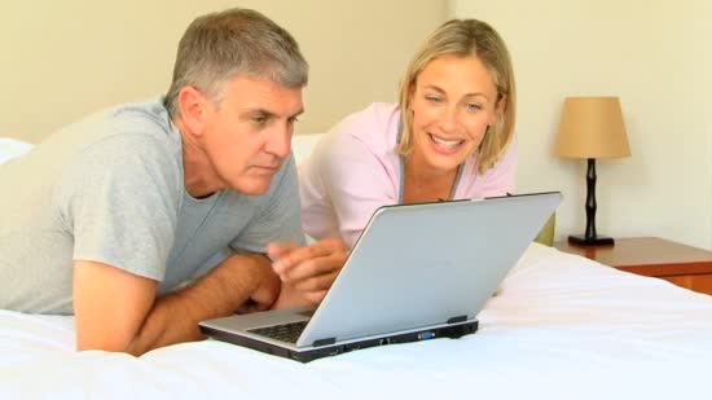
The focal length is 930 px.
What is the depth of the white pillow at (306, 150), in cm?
235.4
